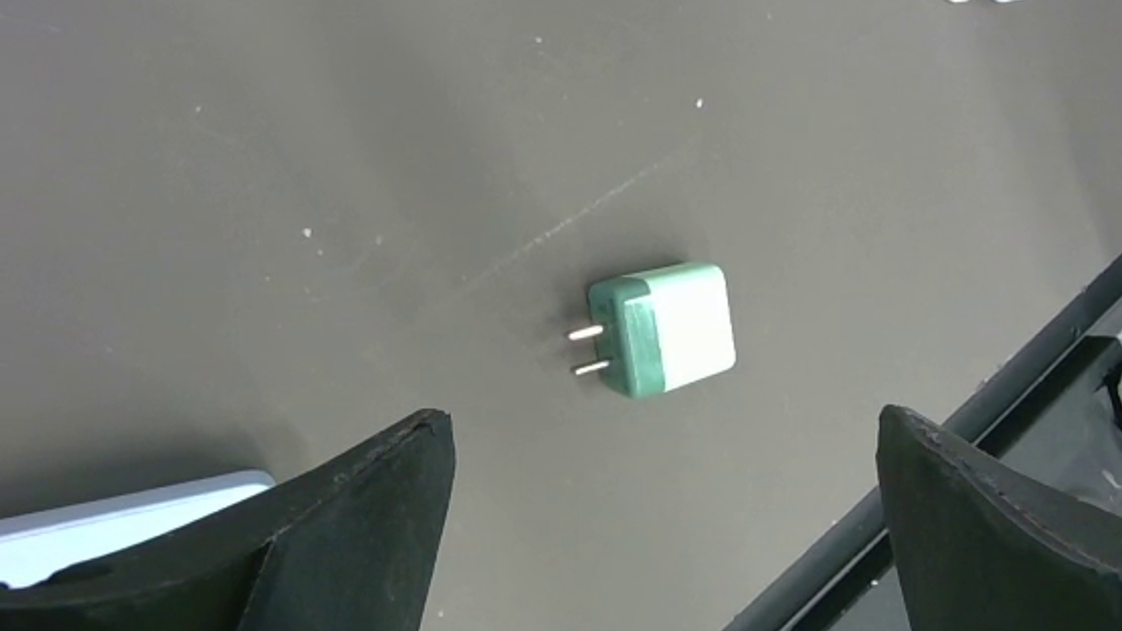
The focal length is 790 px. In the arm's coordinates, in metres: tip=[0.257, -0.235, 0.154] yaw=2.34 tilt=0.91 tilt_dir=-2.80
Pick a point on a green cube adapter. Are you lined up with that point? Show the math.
Green cube adapter: pixel (662, 320)
Spot straight below the gripper: (478, 357)
Offset right in the image ≈ 0.058 m
Offset up in the image ≈ 0.012 m
Image right, in the arm's axes = (cos(yaw), sin(yaw)) = (cos(2.34), sin(2.34)) = (-0.696, 0.718)
Image up, in the arm's axes = (-sin(yaw), cos(yaw)) = (-0.718, -0.696)
Move = offset right × image right + offset up × image up = 0.058 × (-0.696, 0.718) + 0.012 × (-0.718, -0.696) = (-0.049, 0.033) m
New position = tip + move = (0.257, -0.235) + (-0.049, 0.033) = (0.208, -0.202) m
Distance to move = √((-0.049)² + 0.033²) = 0.059 m
Lined up (within 0.02 m)? 0.059 ≥ 0.02, so no
